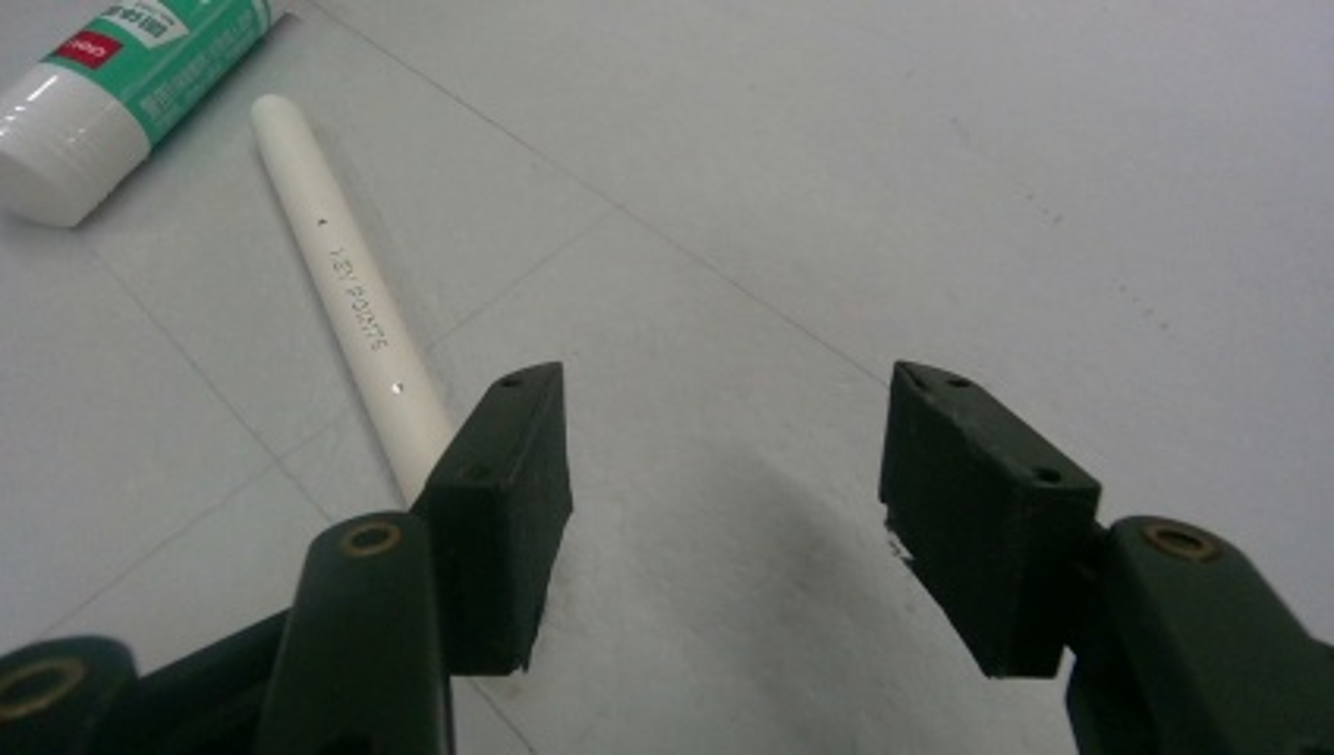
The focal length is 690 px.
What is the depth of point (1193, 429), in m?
0.139
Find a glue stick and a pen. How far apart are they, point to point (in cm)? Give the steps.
Glue stick: at (140, 77), depth ~ 15.8 cm
Pen: at (350, 294), depth ~ 13.4 cm
Offset across the image ~ 8.1 cm
Depth offset = 15.8 - 13.4 = 2.4 cm
Straight-line distance = sqrt(offset across the image**2 + depth offset**2) = sqrt(8.1**2 + 2.4**2) = 8.4 cm
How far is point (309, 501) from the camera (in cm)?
12.4
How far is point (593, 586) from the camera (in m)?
0.118
